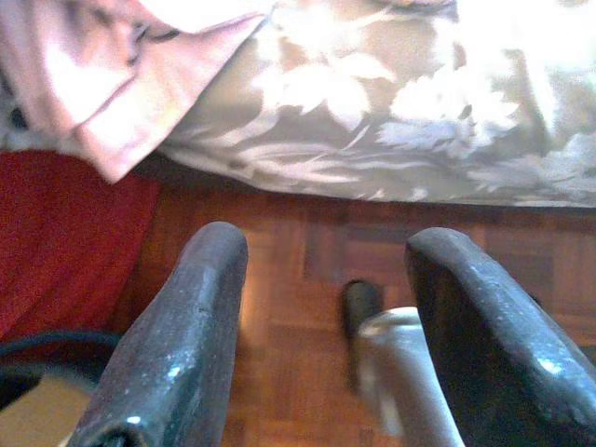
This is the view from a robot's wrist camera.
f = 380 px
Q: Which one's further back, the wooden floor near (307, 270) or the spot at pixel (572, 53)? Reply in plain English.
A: Out of the wooden floor near (307, 270) and the spot at pixel (572, 53), the one further from the camera is the wooden floor near (307, 270).
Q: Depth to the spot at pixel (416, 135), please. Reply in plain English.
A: The scene depth at the spot at pixel (416, 135) is 326 mm.
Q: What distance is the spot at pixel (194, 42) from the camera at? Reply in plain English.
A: The spot at pixel (194, 42) lies at roughly 260 mm from the camera.
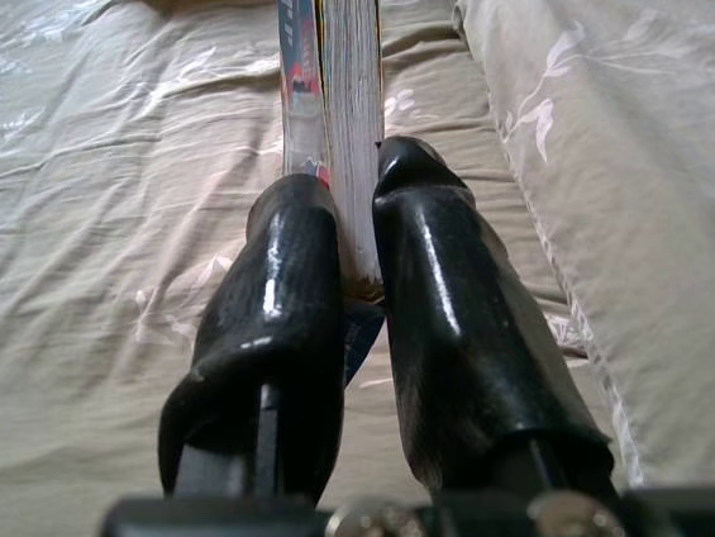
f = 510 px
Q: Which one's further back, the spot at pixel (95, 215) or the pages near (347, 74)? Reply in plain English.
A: Out of the spot at pixel (95, 215) and the pages near (347, 74), the one further from the camera is the spot at pixel (95, 215).
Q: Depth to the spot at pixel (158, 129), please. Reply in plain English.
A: The scene depth at the spot at pixel (158, 129) is 630 mm.
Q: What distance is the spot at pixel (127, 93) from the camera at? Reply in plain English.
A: The spot at pixel (127, 93) lies at roughly 680 mm from the camera.
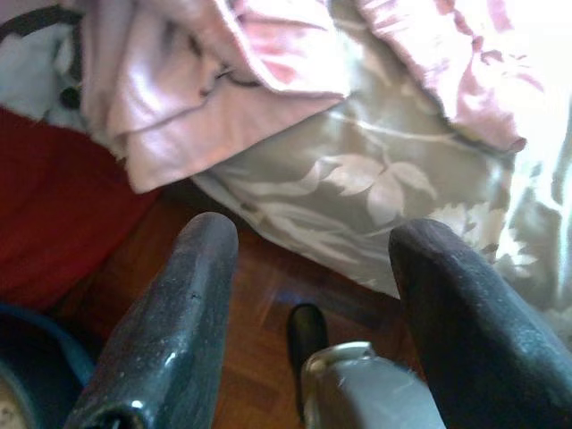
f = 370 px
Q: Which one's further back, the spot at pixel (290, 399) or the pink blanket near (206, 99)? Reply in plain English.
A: Out of the spot at pixel (290, 399) and the pink blanket near (206, 99), the one further from the camera is the spot at pixel (290, 399).
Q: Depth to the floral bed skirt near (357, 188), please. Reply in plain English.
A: The scene depth at the floral bed skirt near (357, 188) is 296 mm.
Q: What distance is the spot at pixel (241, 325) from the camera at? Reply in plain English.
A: The spot at pixel (241, 325) lies at roughly 654 mm from the camera.
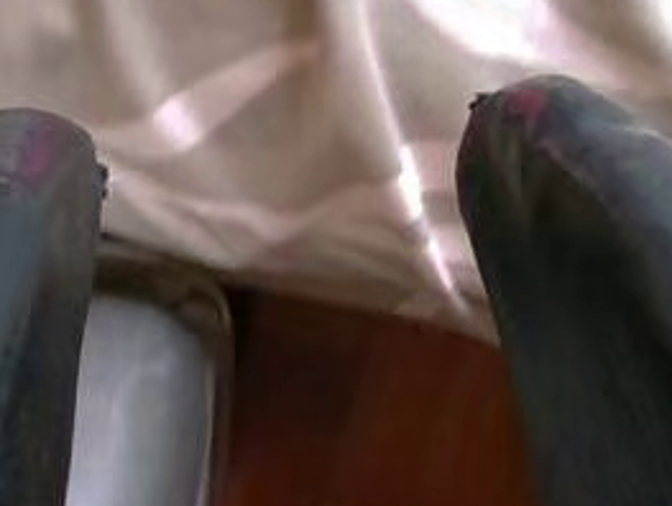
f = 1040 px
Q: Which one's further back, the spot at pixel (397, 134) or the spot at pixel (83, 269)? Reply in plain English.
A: Out of the spot at pixel (397, 134) and the spot at pixel (83, 269), the one further from the camera is the spot at pixel (397, 134).
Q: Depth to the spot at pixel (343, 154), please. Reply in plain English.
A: The scene depth at the spot at pixel (343, 154) is 249 mm.
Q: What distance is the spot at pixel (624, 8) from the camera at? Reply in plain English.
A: The spot at pixel (624, 8) lies at roughly 232 mm from the camera.
